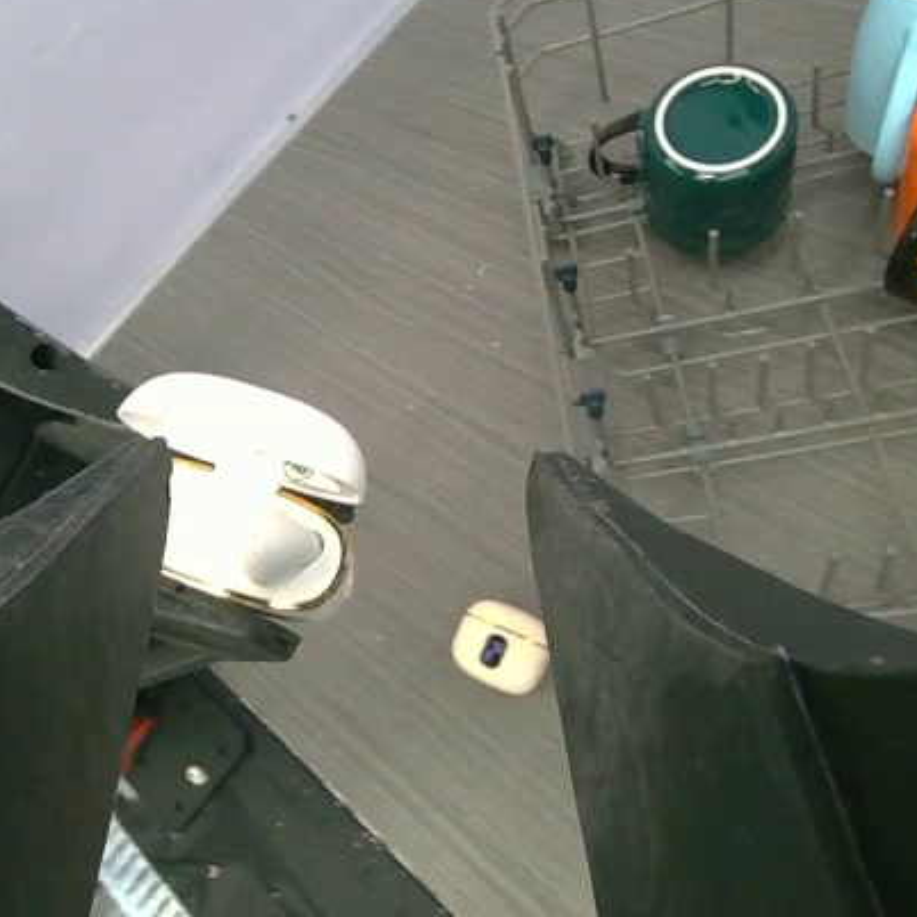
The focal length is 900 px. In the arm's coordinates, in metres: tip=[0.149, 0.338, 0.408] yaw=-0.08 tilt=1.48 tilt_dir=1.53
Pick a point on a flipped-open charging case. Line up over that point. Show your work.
Flipped-open charging case: at (270, 473)
Spot straight below the gripper: (624, 806)
Offset right in the image ≈ -0.023 m
Offset up in the image ≈ 0.014 m
Image right, in the arm's axes = (cos(yaw), sin(yaw)) = (cos(-0.08), sin(-0.08)) = (0.997, -0.080)
Image up, in the arm's axes = (-sin(yaw), cos(yaw)) = (0.080, 0.997)
Move = offset right × image right + offset up × image up = -0.023 × (0.997, -0.080) + 0.014 × (0.080, 0.997) = (-0.022, 0.016) m
Goal = tip + move = (0.149, 0.338) + (-0.022, 0.016) = (0.127, 0.354) m
Distance to move = √((-0.022)² + 0.016²) = 0.027 m
Lined up already (within 0.02 m)? 0.027 ≥ 0.02, so no
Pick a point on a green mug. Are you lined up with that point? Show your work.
Green mug: at (719, 131)
Spot straight below the gripper: (624, 806)
Offset right in the image ≈ 0.115 m
Offset up in the image ≈ 0.317 m
Image right, in the arm's axes = (cos(yaw), sin(yaw)) = (cos(-0.08), sin(-0.08)) = (0.997, -0.080)
Image up, in the arm's axes = (-sin(yaw), cos(yaw)) = (0.080, 0.997)
Move = offset right × image right + offset up × image up = 0.115 × (0.997, -0.080) + 0.317 × (0.080, 0.997) = (0.140, 0.307) m
Goal = tip + move = (0.149, 0.338) + (0.140, 0.307) = (0.289, 0.645) m
Distance to move = √(0.140² + 0.307²) = 0.337 m
Lined up (within 0.02 m)? 0.337 ≥ 0.02, so no
